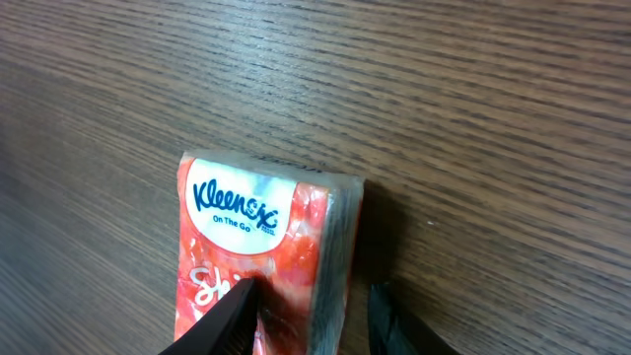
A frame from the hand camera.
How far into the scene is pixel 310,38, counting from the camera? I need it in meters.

0.104 m.

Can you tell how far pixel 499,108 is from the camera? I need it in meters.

0.085 m.

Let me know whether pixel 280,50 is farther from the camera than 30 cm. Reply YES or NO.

NO.

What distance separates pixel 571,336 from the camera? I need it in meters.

0.083 m.

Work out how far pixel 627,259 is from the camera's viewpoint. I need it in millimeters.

77 mm.

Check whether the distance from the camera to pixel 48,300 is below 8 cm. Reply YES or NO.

NO.

